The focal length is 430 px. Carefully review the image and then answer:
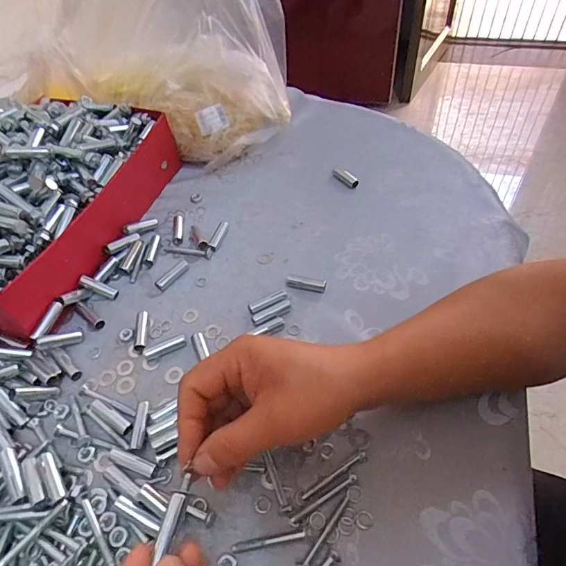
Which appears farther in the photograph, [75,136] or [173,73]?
[173,73]

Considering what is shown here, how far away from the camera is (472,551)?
11.51 inches

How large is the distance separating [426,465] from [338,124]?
47.5 cm

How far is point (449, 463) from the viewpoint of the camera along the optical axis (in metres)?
0.329

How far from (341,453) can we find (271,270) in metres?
0.201

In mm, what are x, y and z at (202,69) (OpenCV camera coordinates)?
(-99, -264, 538)

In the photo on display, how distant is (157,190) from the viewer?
0.549 m

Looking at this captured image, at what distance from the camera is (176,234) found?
1.633ft

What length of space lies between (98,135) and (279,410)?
0.401 meters

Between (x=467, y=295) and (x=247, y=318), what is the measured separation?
0.649 feet

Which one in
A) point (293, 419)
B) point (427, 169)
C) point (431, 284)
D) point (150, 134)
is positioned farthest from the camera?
point (427, 169)

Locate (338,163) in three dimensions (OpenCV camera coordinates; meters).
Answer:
(0.072, -0.156, 0.566)

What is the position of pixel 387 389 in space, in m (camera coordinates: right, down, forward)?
(0.070, 0.071, 0.291)

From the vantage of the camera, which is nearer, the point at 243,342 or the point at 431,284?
the point at 243,342

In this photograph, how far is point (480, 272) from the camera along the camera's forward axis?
0.447 m

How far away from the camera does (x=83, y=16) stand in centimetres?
53.4

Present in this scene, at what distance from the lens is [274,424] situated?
25.9 centimetres

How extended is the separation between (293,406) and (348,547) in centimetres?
11.8

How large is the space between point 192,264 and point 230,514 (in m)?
0.251

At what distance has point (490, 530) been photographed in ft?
0.981

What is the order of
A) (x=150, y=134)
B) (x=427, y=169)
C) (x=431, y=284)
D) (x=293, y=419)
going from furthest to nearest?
(x=427, y=169) > (x=150, y=134) > (x=431, y=284) > (x=293, y=419)

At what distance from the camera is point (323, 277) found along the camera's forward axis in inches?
17.52

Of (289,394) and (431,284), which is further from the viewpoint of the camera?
(431,284)
